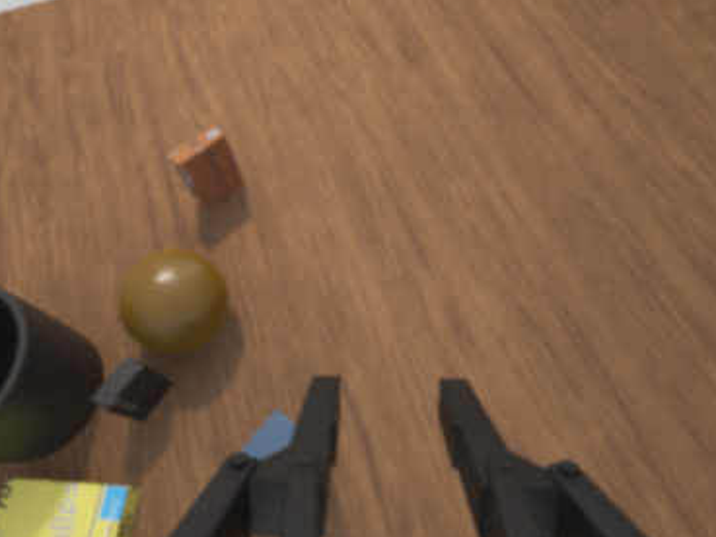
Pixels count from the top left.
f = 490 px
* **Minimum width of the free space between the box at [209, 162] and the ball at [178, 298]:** 5.0 cm
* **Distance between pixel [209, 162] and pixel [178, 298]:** 10.7 cm
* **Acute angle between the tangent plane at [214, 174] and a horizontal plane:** 90 degrees
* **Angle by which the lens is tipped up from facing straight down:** 24 degrees
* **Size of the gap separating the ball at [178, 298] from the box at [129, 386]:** 0.9 cm
